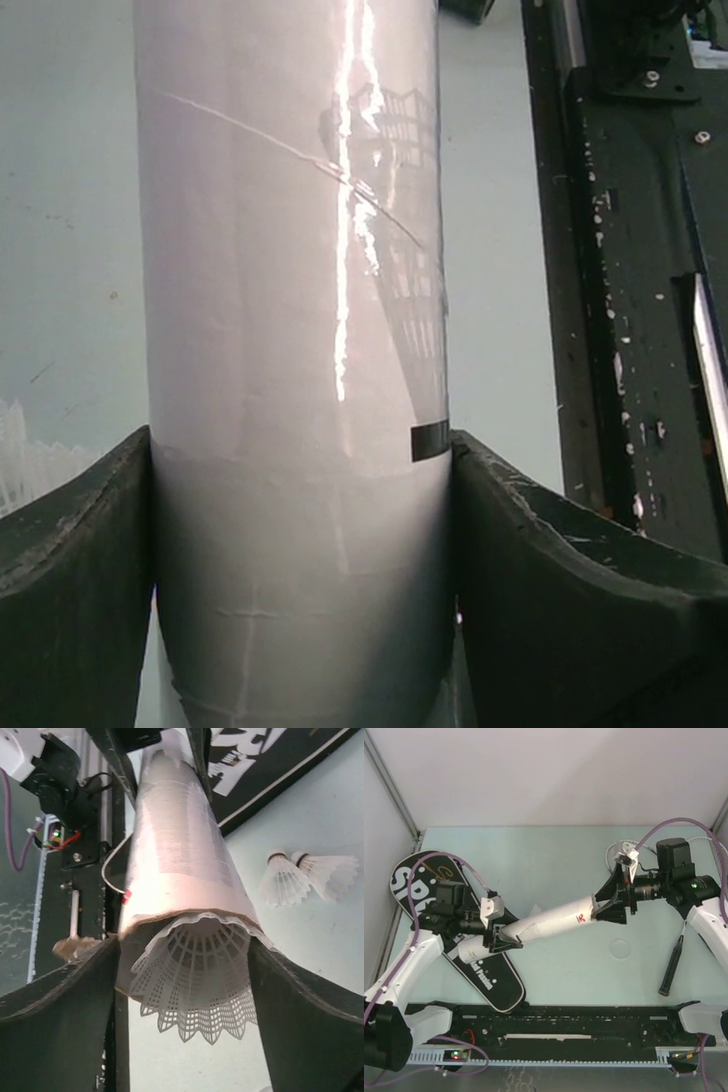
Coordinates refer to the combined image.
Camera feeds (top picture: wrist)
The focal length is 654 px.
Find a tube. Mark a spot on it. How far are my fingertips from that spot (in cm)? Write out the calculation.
Where the fingertips would meet: pixel (307, 444), depth ≈ 14.9 cm
Tube: pixel (290, 228), depth ≈ 10.5 cm
Ahead = object depth - fingertip depth = 10.5 - 14.9 = -4.4 cm
Right of the fingertips ≈ -0.2 cm
Down from the fingertips ≈ -4.0 cm
Distance = sqrt(ahead^2 + right^2 + down^2) = sqrt((-4.4)^2 + (-0.2)^2 + (-4.0)^2) = 5.9 cm
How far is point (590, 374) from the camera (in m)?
0.363
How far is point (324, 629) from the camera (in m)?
0.105
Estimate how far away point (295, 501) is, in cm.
10.5
